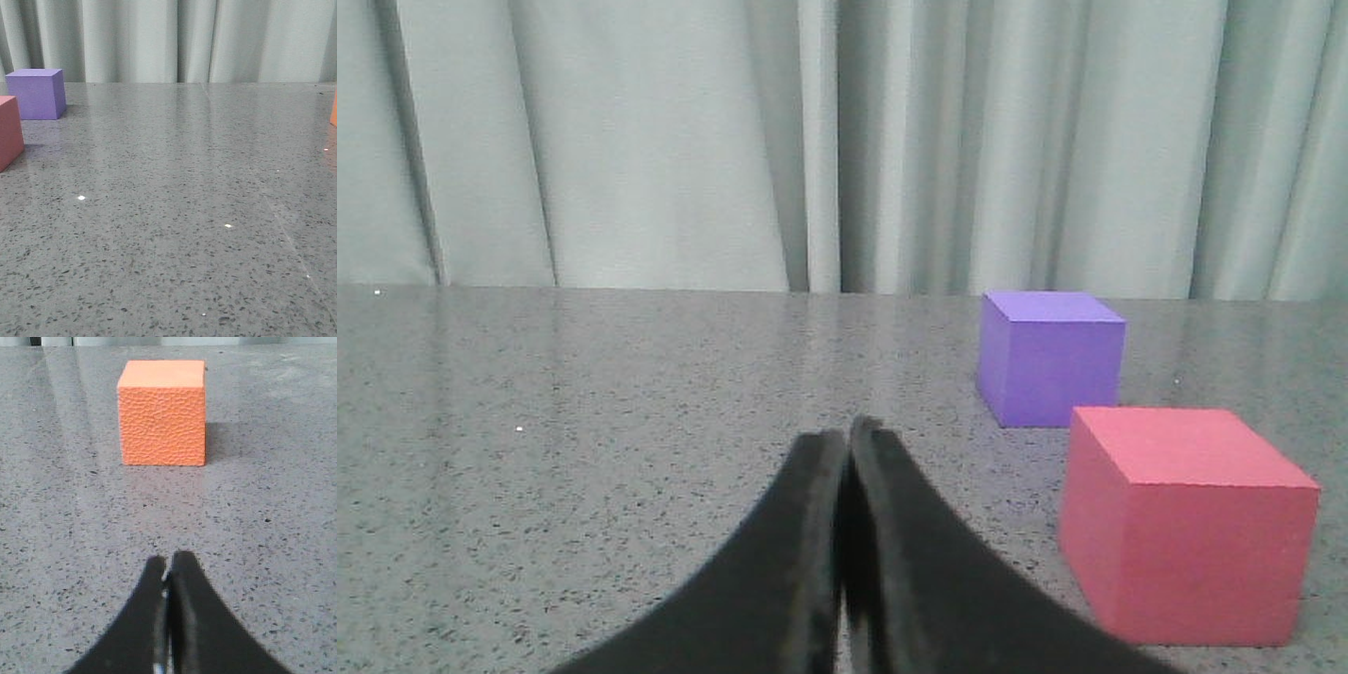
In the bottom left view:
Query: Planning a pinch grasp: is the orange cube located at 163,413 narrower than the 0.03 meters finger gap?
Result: no
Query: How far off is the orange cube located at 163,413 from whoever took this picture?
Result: about 315 millimeters
